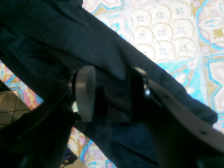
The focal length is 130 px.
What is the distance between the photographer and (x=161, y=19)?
194 millimetres

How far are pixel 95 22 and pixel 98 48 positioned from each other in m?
0.051

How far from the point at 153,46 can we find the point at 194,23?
2.69 inches

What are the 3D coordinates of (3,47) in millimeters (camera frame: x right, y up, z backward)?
(-162, 54, -187)

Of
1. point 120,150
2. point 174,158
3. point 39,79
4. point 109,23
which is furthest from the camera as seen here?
point 109,23

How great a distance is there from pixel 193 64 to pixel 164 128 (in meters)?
0.148

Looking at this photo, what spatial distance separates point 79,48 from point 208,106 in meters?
0.188

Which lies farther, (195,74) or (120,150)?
(195,74)

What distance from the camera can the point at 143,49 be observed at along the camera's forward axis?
0.192m

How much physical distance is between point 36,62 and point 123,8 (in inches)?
6.13

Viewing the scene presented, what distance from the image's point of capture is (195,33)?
0.185m

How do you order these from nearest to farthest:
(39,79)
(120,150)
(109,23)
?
1. (120,150)
2. (39,79)
3. (109,23)

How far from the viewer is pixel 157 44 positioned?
19.0cm

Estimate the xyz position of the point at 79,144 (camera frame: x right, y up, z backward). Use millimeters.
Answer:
(-47, -87, -184)

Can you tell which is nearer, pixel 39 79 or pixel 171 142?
pixel 171 142

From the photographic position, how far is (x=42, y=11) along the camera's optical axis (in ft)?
0.612

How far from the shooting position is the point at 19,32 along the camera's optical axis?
0.183m

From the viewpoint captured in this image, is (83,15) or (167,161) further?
(83,15)

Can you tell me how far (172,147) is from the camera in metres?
0.066

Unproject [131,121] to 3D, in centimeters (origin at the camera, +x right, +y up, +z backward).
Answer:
(2.3, -4.6, -15.6)

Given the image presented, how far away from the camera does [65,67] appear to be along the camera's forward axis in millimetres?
176

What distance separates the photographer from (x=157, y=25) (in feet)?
0.634
